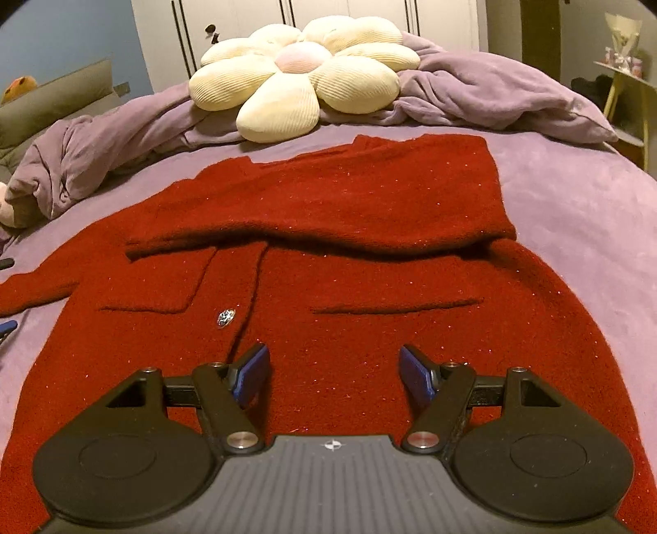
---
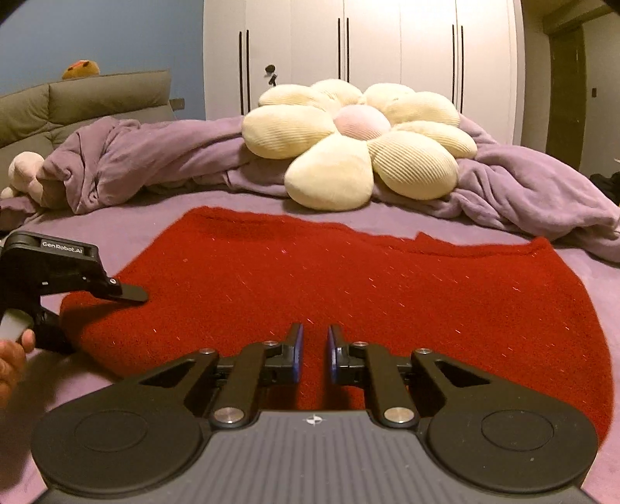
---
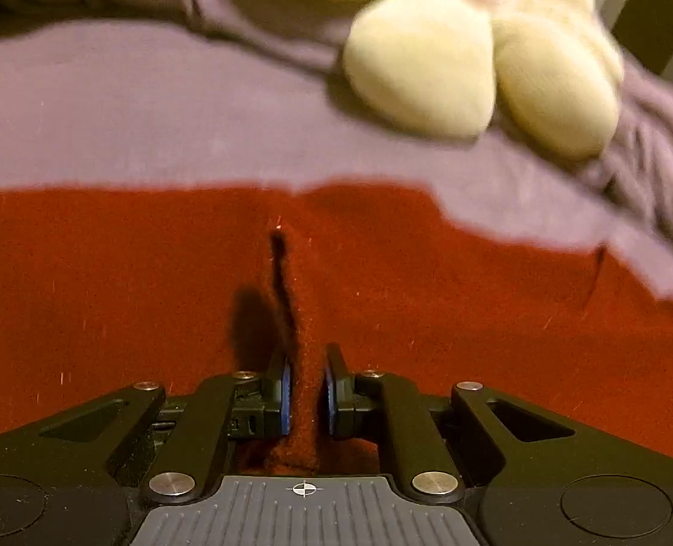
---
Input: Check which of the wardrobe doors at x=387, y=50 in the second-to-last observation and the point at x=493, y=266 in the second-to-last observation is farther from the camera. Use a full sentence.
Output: Of the wardrobe doors at x=387, y=50 in the second-to-last observation and the point at x=493, y=266 in the second-to-last observation, the one sitting further away is the wardrobe doors at x=387, y=50 in the second-to-last observation.
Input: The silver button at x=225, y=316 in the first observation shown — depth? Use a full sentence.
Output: The silver button at x=225, y=316 in the first observation shown sits 7.5 in from the camera.
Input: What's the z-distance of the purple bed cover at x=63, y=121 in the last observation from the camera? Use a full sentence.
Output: The image puts the purple bed cover at x=63, y=121 in the last observation at a depth of 9.9 in.
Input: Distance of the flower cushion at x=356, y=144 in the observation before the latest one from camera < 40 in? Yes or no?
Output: Yes.
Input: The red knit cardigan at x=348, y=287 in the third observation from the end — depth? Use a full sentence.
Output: The image puts the red knit cardigan at x=348, y=287 in the third observation from the end at a depth of 7.8 in.
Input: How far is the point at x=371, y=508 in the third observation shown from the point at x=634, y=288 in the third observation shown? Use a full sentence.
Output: In the real scene, the point at x=371, y=508 in the third observation shown and the point at x=634, y=288 in the third observation shown are separated by 12.9 in, point to point.
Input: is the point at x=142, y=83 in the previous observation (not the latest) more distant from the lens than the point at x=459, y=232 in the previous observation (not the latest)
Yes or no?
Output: Yes.
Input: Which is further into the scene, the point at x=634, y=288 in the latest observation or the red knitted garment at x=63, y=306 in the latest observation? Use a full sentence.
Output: Seen from the camera, of the point at x=634, y=288 in the latest observation and the red knitted garment at x=63, y=306 in the latest observation the further one is the point at x=634, y=288 in the latest observation.
